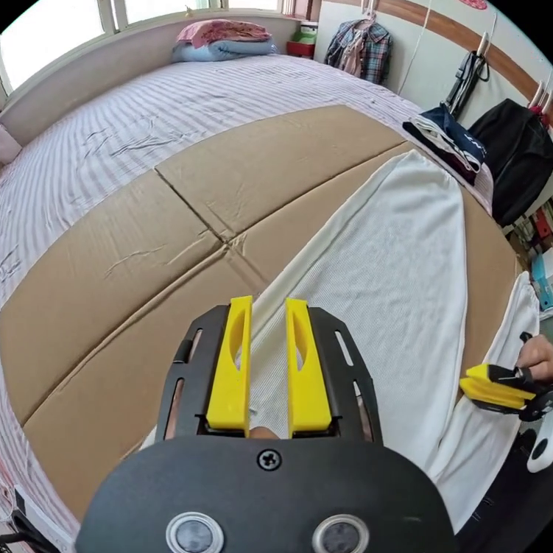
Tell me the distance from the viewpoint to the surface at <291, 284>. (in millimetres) About 301 mm from the camera.
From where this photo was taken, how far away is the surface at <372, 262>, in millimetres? Maybe 335 mm.
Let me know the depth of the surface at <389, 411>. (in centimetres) The camera is 23.5 cm from the surface at <389, 411>.
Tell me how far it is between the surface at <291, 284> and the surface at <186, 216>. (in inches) It's about 8.8 in.
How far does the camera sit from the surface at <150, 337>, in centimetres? That's 25.0 cm.
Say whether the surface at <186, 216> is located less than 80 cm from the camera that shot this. yes
